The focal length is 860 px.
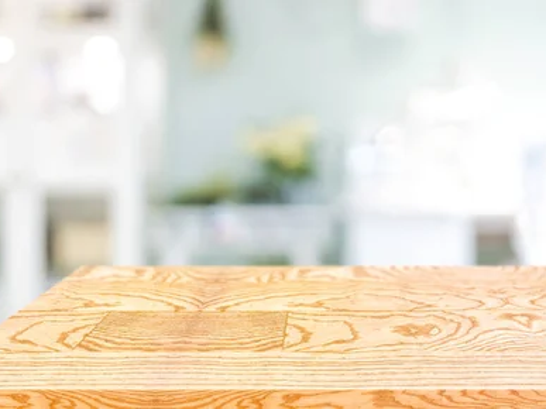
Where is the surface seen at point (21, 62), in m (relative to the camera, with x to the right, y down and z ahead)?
(-1.09, -0.62, 3.83)

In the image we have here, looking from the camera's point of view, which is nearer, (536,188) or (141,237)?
(536,188)

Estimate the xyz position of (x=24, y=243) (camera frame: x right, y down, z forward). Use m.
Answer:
(-1.08, 0.17, 3.85)

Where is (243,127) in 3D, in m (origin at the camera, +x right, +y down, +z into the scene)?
(-0.15, -0.38, 4.29)

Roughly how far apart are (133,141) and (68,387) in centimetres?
297

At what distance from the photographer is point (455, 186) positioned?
3.82 metres

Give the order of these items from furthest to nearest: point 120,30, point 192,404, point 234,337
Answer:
point 120,30 > point 234,337 > point 192,404

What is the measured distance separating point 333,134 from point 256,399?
11.2 ft

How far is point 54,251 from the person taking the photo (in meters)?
3.91

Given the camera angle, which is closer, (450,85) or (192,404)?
(192,404)

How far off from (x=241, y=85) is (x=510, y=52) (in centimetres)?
132

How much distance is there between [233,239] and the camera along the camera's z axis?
392 cm

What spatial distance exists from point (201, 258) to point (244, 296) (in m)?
3.06

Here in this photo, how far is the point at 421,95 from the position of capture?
4143 millimetres

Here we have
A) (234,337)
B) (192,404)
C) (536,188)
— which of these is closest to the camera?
(192,404)

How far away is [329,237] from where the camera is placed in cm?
425

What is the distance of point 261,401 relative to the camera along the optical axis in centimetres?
90

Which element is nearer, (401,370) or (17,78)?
(401,370)

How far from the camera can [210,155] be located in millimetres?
4321

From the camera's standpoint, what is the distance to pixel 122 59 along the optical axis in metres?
3.85

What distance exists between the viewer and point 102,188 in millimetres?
3847

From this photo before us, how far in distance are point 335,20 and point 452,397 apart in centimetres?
352

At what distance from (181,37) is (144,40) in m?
0.28
